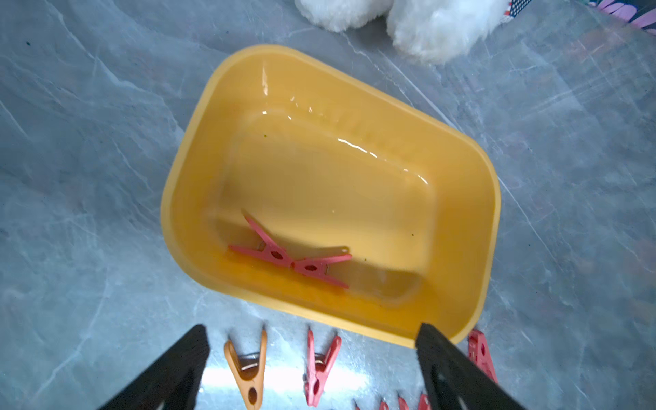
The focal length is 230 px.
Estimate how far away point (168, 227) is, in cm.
13.4
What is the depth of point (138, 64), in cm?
20.5
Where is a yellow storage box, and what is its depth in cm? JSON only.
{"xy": [184, 199], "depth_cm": 16.0}
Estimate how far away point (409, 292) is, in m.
0.234
